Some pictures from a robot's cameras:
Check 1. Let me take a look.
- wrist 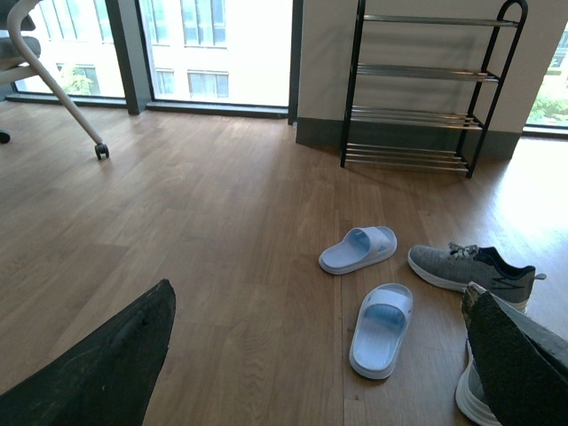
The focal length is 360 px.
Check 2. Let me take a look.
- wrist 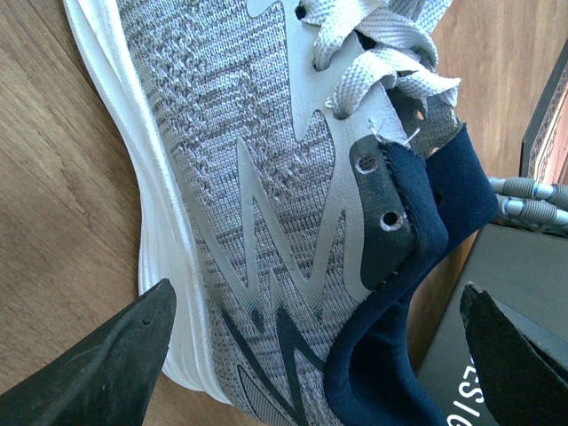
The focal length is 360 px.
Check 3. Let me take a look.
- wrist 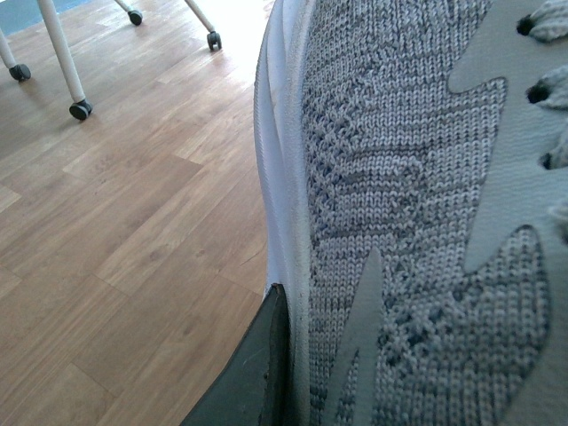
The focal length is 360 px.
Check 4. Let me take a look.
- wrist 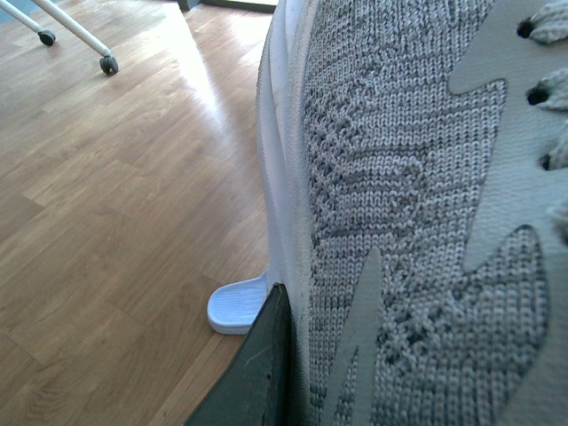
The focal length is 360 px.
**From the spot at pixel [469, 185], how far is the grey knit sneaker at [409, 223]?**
1.3 centimeters

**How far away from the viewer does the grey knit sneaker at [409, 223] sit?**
6.8 centimeters

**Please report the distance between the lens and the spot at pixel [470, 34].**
7.3 centimeters

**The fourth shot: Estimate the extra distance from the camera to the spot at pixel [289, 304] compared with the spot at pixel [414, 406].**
2.6 centimeters

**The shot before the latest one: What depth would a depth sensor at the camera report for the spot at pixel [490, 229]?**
6.2 centimeters

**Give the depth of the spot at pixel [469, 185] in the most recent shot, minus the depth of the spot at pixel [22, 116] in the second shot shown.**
-5.1 centimeters

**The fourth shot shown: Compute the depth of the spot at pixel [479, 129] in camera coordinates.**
6.7 centimeters

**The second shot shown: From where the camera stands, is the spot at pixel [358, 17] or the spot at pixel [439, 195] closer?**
The spot at pixel [358, 17]

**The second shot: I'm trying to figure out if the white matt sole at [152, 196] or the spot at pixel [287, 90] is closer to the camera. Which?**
The spot at pixel [287, 90]

